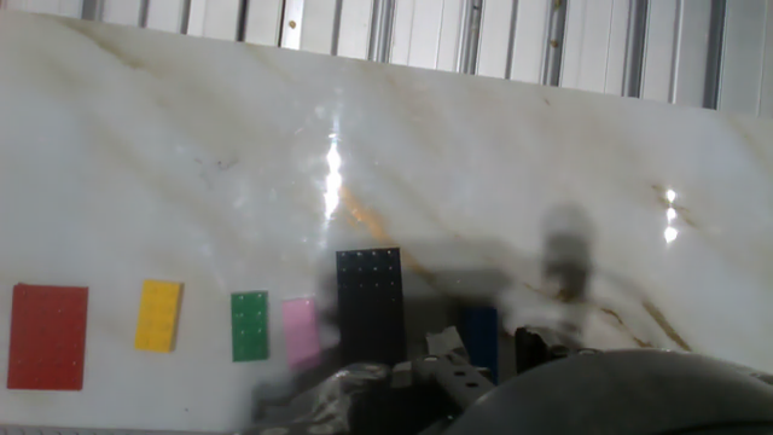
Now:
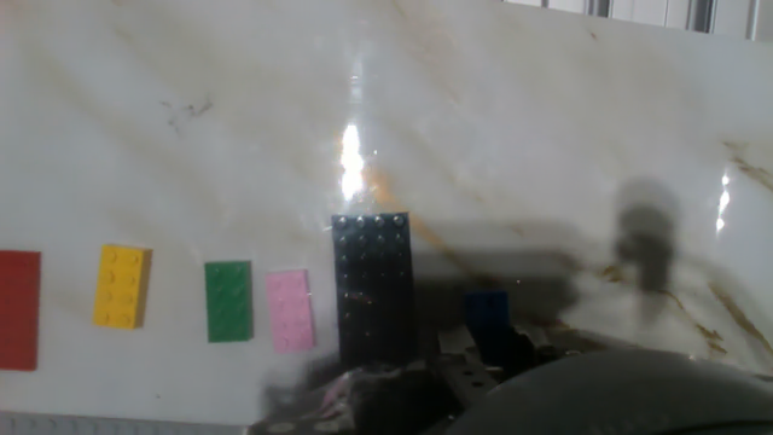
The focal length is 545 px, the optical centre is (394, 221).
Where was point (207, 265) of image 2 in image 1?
[232, 295]
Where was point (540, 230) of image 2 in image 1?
[506, 259]
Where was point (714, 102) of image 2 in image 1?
[643, 153]
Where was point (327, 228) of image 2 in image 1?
[331, 262]
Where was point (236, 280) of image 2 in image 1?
[255, 308]
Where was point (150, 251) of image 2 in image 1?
[183, 284]
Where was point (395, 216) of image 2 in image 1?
[388, 251]
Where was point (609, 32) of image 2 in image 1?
[559, 97]
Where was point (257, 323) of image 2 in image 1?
[273, 344]
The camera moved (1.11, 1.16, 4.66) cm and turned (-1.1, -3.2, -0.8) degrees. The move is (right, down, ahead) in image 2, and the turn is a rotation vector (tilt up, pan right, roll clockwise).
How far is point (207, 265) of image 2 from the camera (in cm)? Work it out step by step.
Match in image 1: (232, 295)
Lens distortion: small
Without the rotation = (232, 295) rotated by (1.1, 3.2, 0.8) degrees = (264, 281)
Parallax in x = 264 - 207 = 57 px
Pixels from centre = 264 - 394 = -130 px
Depth = (focal length × move right - pixels from centre × move ahead) / parallax = (545 × 1.11 - (-130) × 4.66) / 57 = (604.95 - (-605.8)) / 57 = 1210.75 / 57 = 21.2 cm
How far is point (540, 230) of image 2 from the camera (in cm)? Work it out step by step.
Match in image 1: (506, 259)
Lens distortion: small
Without the rotation = (506, 259) rotated by (1.1, 3.2, 0.8) degrees = (537, 251)
Parallax in y = 251 - 230 = 21 px
Pixels from centre = 251 - 221 = 30 px
Depth = (focal length × move down - pixels from centre × move ahead) / parallax = (545 × 1.16 - 30 × 4.66) / 21 = (632.2 - 139.8) / 21 = 492.4 / 21 = 23.4 cm
